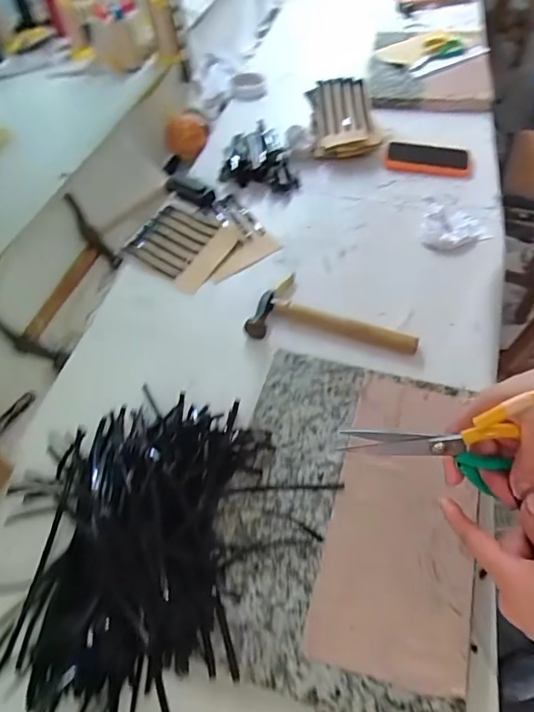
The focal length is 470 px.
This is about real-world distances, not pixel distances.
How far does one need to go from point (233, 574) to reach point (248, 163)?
73.0 centimetres

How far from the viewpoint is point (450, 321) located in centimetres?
71.4

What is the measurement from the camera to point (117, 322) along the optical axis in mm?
724

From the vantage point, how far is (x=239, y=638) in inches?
18.10

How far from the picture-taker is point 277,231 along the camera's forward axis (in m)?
0.854

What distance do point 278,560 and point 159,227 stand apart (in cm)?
61.2

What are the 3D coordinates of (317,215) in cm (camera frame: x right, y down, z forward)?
(9.3, -25.7, 86.5)

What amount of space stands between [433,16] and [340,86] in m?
0.710

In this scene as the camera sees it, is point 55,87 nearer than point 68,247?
No

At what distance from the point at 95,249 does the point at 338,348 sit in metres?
0.475

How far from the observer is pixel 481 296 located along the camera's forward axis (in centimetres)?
74.7

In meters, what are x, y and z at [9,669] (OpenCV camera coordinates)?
(-0.254, 0.309, 0.464)

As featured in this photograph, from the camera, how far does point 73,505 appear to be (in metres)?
0.541

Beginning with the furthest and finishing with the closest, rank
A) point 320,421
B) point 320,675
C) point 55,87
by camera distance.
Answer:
point 55,87, point 320,421, point 320,675

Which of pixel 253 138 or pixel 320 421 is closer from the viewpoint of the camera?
pixel 320 421

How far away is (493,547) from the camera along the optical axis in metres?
0.330

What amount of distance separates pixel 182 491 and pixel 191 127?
85.5 centimetres

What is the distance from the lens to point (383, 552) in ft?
1.666

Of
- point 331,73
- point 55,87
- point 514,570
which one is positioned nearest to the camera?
point 514,570

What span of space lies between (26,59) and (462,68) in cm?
106.9

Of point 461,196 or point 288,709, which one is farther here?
point 461,196

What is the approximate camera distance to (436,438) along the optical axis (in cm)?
36.4

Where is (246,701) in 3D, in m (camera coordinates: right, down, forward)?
(-0.020, 0.339, 0.461)
